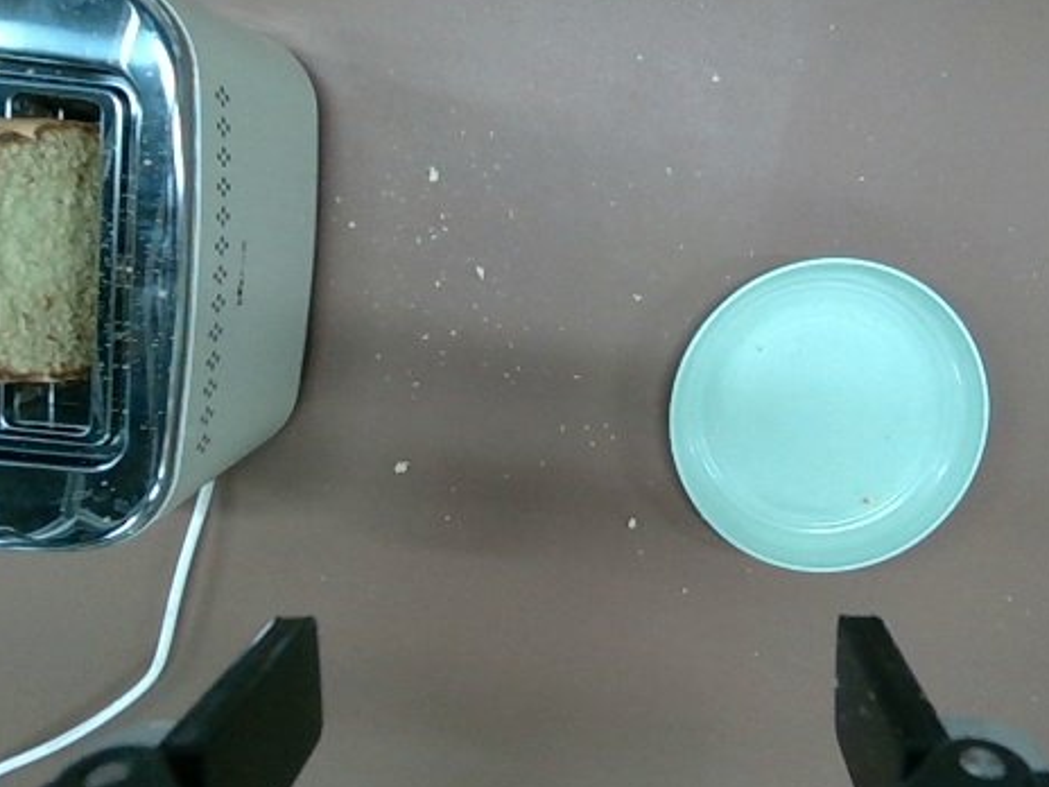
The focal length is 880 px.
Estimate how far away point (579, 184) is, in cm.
53.8
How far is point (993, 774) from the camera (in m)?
0.101
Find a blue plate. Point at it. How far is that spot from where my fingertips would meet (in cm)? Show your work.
Where the fingertips would meet: at (581, 635), depth ≈ 16.4 cm
Blue plate: at (833, 396), depth ≈ 55.5 cm
Ahead = object depth − fingertip depth = 55.5 − 16.4 = 39.1 cm
Right of the fingertips ≈ 13.5 cm
Down from the fingertips ≈ -0.3 cm
Total distance = √(ahead² + right² + down²) = √(39.1² + 13.5² + (-0.3)²) = 41.4 cm
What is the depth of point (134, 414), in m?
0.365
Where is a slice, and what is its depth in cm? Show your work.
Position in the image: (3, 258)
Opposite edges: (3, 120), (3, 381)
Size in pixels = 381 − 120 = 261 px
Real size ≈ 10.0 cm
Depth = focal length × real size / size in pixels = 880 × 10.0 / 261 = 33.7 cm
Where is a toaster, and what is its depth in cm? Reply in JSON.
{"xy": [19, 28], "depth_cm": 34.2}
